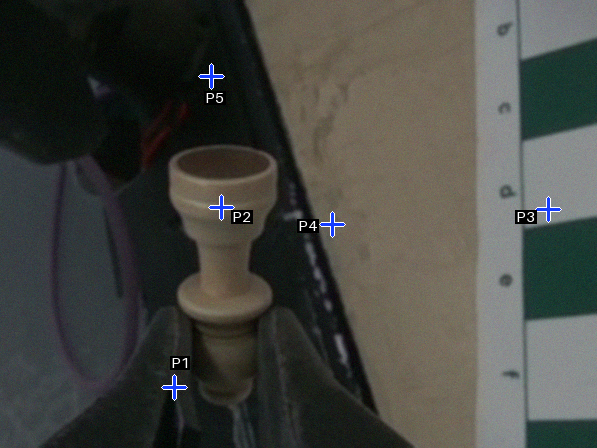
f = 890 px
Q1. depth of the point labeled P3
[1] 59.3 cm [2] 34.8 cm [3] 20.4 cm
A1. 2

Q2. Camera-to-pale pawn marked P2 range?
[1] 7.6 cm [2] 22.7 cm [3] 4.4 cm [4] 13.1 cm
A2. 4

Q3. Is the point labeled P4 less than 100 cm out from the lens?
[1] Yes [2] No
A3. 1

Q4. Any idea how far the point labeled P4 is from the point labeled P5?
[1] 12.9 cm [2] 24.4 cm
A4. 1

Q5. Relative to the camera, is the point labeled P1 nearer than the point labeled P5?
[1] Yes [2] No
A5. 1

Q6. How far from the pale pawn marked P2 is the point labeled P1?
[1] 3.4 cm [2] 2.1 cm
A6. 1

